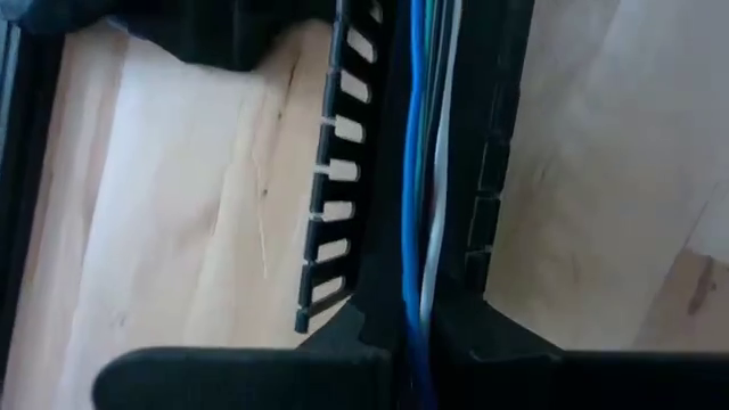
lens-to-point at 512,202 distance: 131 millimetres.
the point at 698,153 or the point at 57,134 farther away: The point at 57,134.
range the point at 73,310 to the point at 57,134: 108 millimetres.
